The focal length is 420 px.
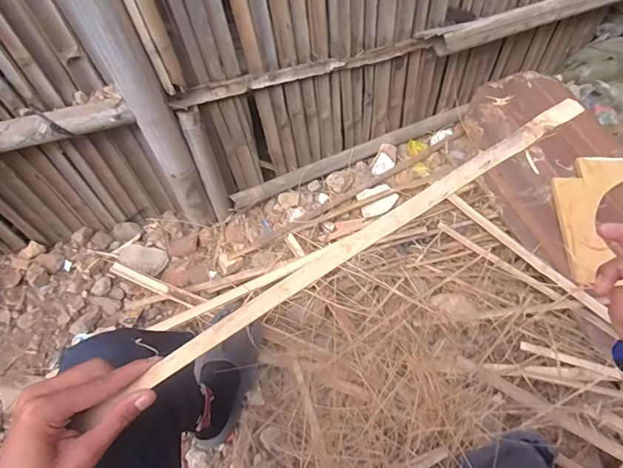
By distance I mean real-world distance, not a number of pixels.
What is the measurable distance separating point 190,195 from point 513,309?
2.667ft

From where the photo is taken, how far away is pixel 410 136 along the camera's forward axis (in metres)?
1.269

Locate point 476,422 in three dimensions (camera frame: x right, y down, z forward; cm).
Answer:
(33.5, 38.1, 84.8)

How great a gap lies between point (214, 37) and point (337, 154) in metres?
0.483

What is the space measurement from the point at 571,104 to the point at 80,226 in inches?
43.02

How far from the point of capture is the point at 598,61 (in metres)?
1.328

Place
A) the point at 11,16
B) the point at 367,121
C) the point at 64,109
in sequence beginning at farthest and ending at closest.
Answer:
the point at 367,121 > the point at 64,109 > the point at 11,16

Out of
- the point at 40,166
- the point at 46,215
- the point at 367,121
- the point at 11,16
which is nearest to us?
the point at 11,16

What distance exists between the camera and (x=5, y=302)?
101.9 centimetres

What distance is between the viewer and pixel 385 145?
1.213 m

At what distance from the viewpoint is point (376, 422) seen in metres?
0.857

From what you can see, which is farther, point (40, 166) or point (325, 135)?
point (325, 135)

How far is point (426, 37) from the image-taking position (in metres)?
1.028

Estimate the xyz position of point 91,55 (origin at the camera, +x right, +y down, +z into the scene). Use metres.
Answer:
(-0.410, -0.333, 0.781)

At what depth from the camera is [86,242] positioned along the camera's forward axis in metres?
1.079

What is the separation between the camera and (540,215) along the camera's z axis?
1.063 meters

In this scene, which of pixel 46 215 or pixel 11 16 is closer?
pixel 11 16

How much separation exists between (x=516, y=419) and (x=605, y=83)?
1.070 m

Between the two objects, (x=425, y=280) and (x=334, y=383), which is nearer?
(x=334, y=383)

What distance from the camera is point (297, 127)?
1104 millimetres

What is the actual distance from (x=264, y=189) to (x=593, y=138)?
927 millimetres

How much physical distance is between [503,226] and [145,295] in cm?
92.8

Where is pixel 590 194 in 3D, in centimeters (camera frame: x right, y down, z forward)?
(70.6, -10.0, 106.1)
